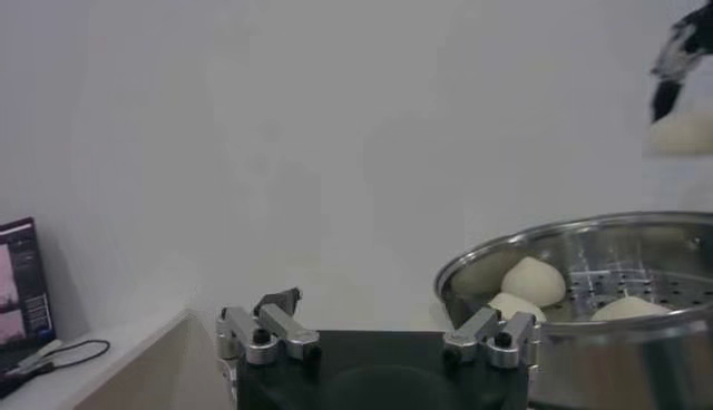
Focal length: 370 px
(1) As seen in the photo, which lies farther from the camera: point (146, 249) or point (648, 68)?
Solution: point (146, 249)
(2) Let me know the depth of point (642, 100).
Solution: ~61.1 cm
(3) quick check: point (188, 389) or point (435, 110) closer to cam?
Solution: point (435, 110)
